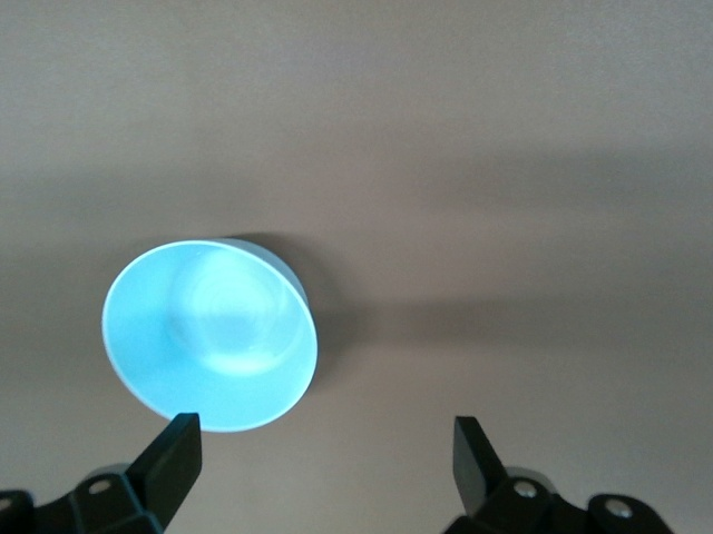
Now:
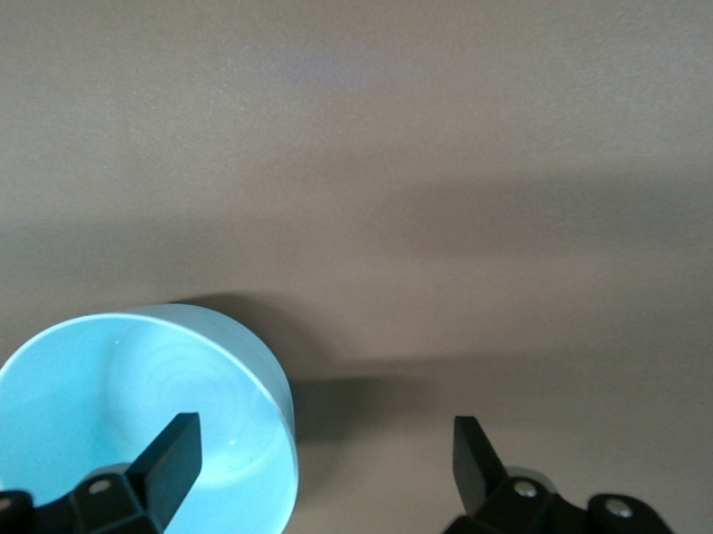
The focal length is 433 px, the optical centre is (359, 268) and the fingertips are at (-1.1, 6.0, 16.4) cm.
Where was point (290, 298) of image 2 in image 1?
[313, 239]
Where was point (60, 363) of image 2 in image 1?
[147, 279]
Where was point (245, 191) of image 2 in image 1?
[284, 155]
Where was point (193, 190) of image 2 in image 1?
[244, 153]
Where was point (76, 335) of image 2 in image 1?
[163, 258]
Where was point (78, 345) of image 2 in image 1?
[161, 266]
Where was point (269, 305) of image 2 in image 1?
[297, 244]
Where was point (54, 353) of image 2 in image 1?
[142, 273]
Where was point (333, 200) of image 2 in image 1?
[352, 166]
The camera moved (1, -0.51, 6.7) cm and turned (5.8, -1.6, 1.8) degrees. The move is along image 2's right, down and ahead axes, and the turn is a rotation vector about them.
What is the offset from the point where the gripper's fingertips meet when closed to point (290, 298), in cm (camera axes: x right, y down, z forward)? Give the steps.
Same point in image 1: (313, 239)
Lens distortion: small
With the camera's turn undone = (313, 239) rotated by (-5.8, 1.6, -1.8) degrees = (325, 284)
Disparity in x = 325 - 290 = 35 px
Pixels from centre = 325 - 359 = -34 px
Depth = (focal length · move right - pixels from centre · move ahead) / disparity = (433 · 1 - (-34) · 6.7) / 35 = (433 - (-227.8)) / 35 = 660.8 / 35 = 18.9 cm
Right of the camera = (x - centre x) · depth / focal length = (290 - 359) · 18.9 / 433 = -3.0 cm
Down from the camera = (y - centre y) · depth / focal length = (298 - 268) · 18.9 / 433 = 1.3 cm
From the fingertips = (right, down, depth) - fingertips = (-3.0, 1.3, 18.9) - (-1.1, 6.0, 16.4) = (-1.9, -4.7, 2.5) cm
Is that point where the fingertips would close? no
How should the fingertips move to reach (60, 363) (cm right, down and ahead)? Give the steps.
Same point in image 1: (147, 279)
Lens distortion: small
With the camera's turn undone = (147, 279) rotated by (-5.8, 1.6, -1.8) degrees = (161, 329)
Disparity in x = 161 - 60 = 101 px
Pixels from centre = 161 - 359 = -198 px
Depth = (focal length · move right - pixels from centre · move ahead) / disparity = (433 · 1 - (-198) · 6.7) / 101 = (433 - (-1326.6)) / 101 = 1759.6 / 101 = 17.4 cm
Right of the camera ≈ -12.2 cm
Down from the camera ≈ 3.9 cm
From the fingertips = (right, down, depth) - fingertips = (-12.2, 3.9, 17.4) - (-1.1, 6.0, 16.4) = (-11.1, -2.1, 1.0) cm
Is that point where the fingertips would close? no
